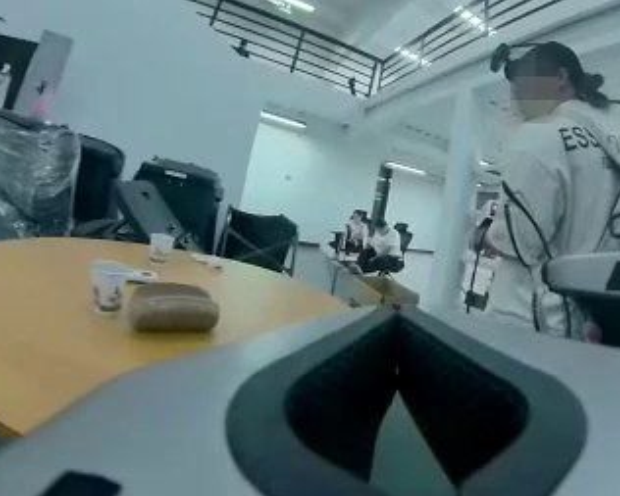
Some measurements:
I'm trying to figure out if point (x=348, y=108) or point (x=226, y=126) is closer to the camera. Which?
Answer:
Point (x=226, y=126)
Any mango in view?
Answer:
No
Which is farther away in this picture, point (x=544, y=0) or the case at pixel (x=173, y=306)?
Answer:
Point (x=544, y=0)
